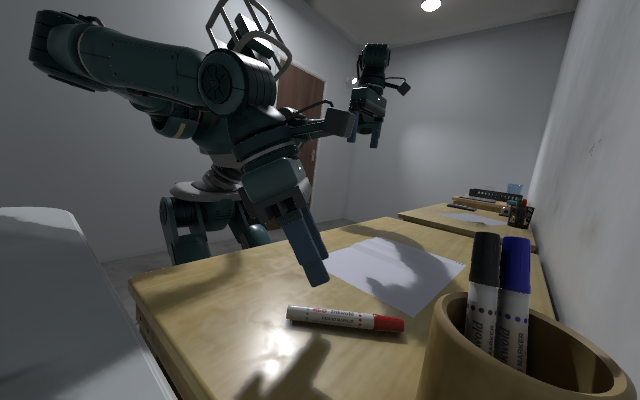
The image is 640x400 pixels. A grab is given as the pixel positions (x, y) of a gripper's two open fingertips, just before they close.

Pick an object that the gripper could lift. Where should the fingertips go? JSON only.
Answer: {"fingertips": [[373, 311], [374, 345]]}

